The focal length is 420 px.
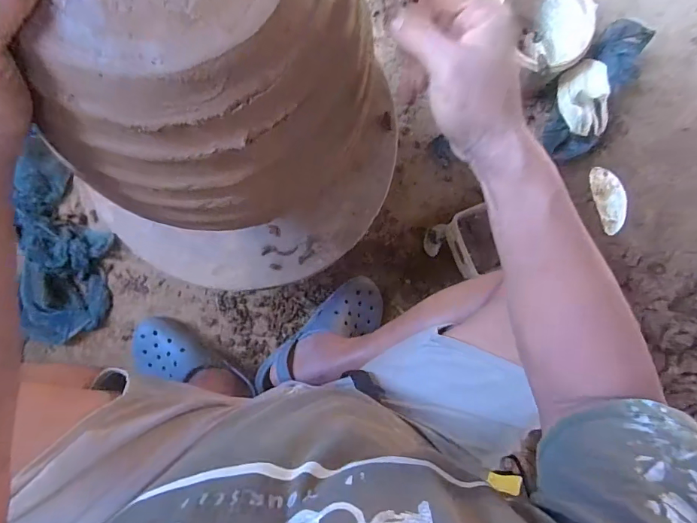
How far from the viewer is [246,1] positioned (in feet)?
0.782

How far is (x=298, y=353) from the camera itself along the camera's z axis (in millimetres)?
674

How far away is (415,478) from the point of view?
27.9 centimetres

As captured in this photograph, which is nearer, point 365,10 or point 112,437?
point 365,10

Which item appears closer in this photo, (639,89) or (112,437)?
(112,437)

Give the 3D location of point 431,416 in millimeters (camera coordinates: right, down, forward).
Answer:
(100, 186, 487)

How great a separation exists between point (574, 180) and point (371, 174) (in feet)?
1.704

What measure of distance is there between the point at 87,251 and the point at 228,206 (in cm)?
57.8

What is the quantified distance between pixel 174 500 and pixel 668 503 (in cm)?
29.4

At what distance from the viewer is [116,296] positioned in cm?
78.6

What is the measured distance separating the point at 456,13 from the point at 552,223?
16.6 cm

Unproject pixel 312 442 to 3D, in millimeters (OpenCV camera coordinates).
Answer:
(-30, 150, 337)

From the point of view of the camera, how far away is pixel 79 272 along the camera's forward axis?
764 millimetres

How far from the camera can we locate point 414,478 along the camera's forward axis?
27.8cm

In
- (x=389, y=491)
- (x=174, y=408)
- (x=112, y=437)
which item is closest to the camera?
(x=389, y=491)

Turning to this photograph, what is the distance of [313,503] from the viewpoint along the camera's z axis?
25.6 cm

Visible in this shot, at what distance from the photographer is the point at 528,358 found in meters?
0.361

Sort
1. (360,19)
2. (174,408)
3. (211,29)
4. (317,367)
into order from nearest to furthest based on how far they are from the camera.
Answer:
(211,29) < (360,19) < (174,408) < (317,367)

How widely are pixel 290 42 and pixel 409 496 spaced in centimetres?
28.8

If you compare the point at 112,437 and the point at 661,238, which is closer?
the point at 112,437

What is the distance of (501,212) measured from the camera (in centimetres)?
34.2

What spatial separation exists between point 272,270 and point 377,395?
0.686ft

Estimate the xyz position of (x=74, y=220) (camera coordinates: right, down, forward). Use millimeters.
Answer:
(-506, -74, 786)
